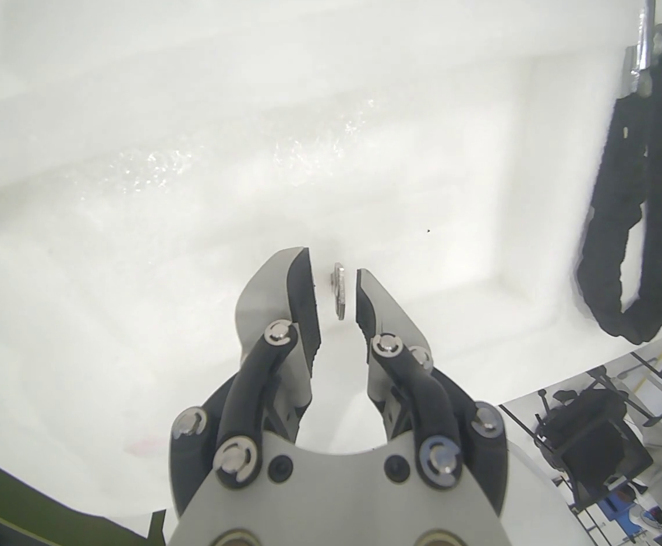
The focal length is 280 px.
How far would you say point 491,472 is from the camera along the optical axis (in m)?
0.06

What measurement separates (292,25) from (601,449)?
2195mm

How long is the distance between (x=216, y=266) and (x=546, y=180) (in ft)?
0.57

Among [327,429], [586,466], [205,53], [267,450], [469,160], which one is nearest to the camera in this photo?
[267,450]

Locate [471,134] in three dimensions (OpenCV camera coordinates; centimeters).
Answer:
(6.6, -6.6, 12.7)

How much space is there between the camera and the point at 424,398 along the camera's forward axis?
0.07 m

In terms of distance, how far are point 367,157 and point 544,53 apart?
0.316 feet

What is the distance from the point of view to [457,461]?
5.7 cm

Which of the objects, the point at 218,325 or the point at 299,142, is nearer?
the point at 299,142

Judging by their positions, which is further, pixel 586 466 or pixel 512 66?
pixel 586 466

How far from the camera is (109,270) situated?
0.13m

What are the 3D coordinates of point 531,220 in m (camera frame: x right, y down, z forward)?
(0.109, -0.028, 0.145)

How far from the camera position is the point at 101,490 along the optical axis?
24.1 cm

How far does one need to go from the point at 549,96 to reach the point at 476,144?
42 millimetres

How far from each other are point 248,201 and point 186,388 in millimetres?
125

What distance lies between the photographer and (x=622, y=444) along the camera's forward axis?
128.0 cm

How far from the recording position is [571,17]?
0.11 metres

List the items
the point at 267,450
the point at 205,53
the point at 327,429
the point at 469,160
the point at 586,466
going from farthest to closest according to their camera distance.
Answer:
the point at 586,466 → the point at 327,429 → the point at 469,160 → the point at 205,53 → the point at 267,450

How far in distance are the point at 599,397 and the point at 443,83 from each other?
2.07 m

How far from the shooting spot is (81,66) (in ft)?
0.32

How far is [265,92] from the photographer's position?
10.7 centimetres

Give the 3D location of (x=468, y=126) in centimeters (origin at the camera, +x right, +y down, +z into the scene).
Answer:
(6.4, -6.8, 12.5)
